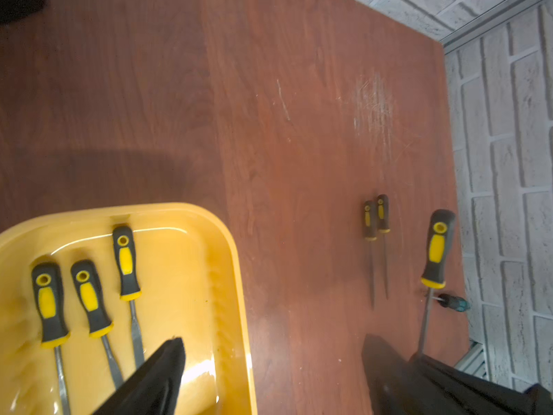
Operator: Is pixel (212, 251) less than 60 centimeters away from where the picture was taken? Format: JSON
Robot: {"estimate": true}
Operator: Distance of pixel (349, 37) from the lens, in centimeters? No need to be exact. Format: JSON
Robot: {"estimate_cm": 42}
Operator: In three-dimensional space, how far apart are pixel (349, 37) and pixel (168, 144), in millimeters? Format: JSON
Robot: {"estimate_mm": 371}
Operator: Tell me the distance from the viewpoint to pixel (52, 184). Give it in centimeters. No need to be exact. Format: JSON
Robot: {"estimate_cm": 20}
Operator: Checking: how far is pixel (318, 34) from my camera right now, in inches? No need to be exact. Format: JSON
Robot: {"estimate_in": 15}
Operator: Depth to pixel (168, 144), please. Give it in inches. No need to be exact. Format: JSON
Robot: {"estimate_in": 10}
